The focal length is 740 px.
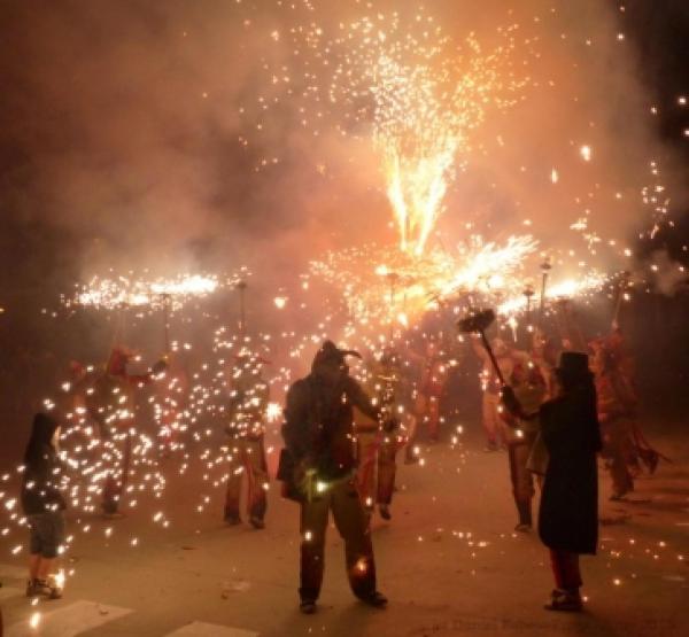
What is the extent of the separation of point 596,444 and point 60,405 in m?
4.45

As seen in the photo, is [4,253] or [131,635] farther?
[4,253]

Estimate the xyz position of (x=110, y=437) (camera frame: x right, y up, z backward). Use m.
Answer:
(-2.51, -1.28, -7.98)

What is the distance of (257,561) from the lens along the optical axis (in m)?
5.81

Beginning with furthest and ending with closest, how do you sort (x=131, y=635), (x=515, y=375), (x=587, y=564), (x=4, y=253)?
(x=4, y=253) > (x=515, y=375) > (x=587, y=564) > (x=131, y=635)

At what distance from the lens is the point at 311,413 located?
4844 millimetres

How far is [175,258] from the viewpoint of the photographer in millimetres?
11852

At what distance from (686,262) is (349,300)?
20.2 ft

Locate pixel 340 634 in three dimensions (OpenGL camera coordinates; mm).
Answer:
(-23, -1789, -4211)

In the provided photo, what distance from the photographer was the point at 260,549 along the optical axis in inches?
244

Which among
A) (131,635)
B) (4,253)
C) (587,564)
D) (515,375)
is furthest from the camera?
(4,253)

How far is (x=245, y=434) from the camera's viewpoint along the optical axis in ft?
23.0

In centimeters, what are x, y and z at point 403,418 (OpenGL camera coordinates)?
(107, -180, -1342)

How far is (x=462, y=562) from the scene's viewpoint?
540 cm

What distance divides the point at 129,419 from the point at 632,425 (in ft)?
17.5

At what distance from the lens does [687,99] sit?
11.6 m

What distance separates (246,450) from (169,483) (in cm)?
272

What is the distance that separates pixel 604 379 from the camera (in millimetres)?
7535

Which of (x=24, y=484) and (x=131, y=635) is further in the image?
(x=24, y=484)

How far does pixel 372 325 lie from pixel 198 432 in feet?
13.7

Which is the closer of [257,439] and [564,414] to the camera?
[564,414]

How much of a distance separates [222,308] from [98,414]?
6.56 m

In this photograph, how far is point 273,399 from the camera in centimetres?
1433
